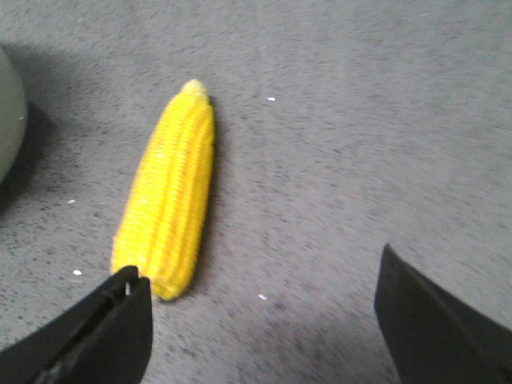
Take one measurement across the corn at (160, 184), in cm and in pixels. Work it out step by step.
Actual span ≈ 5.0 cm
Opposite edges: (135, 177), (207, 197)
Span in pixels = √((207 − 135)² + (197 − 177)²) = 75 px
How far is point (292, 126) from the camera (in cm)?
34.1
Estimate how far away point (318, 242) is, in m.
0.279
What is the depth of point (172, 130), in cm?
28.1
